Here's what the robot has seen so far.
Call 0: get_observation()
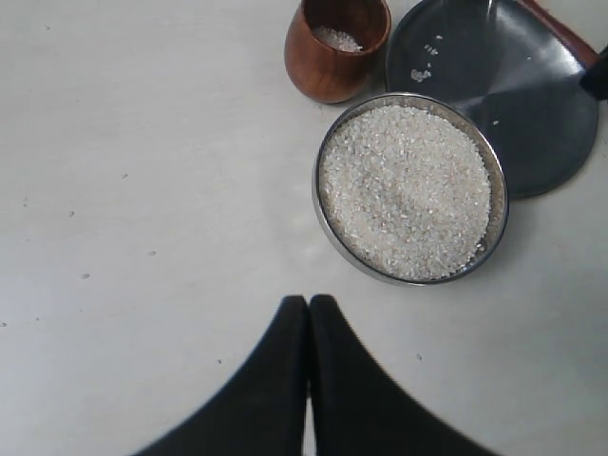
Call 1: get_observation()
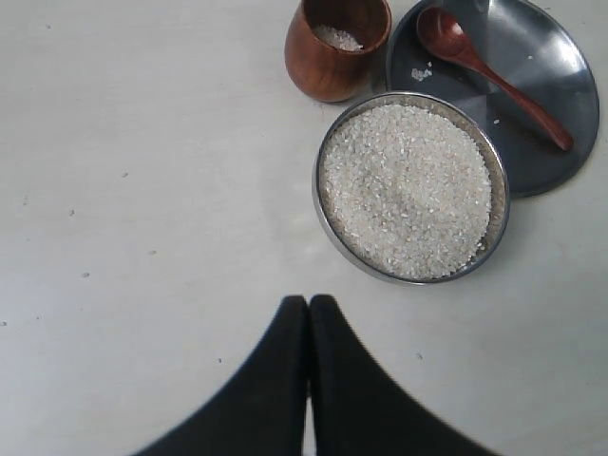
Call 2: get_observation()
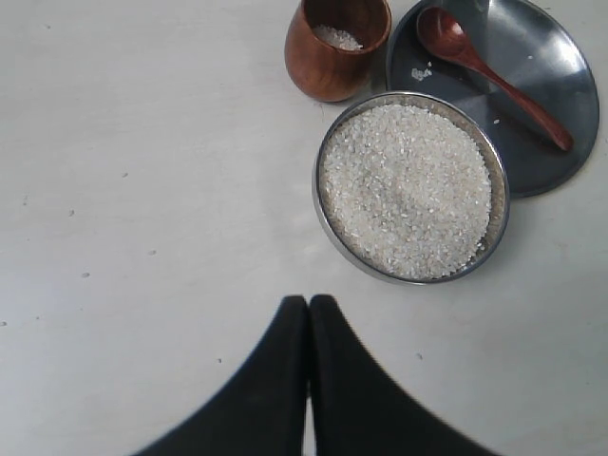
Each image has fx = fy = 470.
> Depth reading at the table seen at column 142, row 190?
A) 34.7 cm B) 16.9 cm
A) 34.7 cm
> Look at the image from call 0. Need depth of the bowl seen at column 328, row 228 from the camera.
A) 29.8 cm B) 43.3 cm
A) 29.8 cm
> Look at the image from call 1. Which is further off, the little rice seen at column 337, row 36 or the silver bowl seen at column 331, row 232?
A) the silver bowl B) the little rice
B) the little rice
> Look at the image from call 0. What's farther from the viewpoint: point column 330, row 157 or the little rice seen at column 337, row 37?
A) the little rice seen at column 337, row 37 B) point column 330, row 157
A) the little rice seen at column 337, row 37
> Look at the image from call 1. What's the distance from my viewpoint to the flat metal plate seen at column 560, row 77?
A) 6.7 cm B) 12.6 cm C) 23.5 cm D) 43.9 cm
D) 43.9 cm
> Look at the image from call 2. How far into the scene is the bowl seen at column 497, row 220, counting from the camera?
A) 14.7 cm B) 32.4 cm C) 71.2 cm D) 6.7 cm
B) 32.4 cm
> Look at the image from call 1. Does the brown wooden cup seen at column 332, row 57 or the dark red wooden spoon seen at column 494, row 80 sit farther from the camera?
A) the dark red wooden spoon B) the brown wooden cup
A) the dark red wooden spoon
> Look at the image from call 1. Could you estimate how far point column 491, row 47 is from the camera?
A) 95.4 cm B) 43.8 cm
B) 43.8 cm
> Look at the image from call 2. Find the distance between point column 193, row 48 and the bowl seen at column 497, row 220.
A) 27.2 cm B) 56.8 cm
A) 27.2 cm
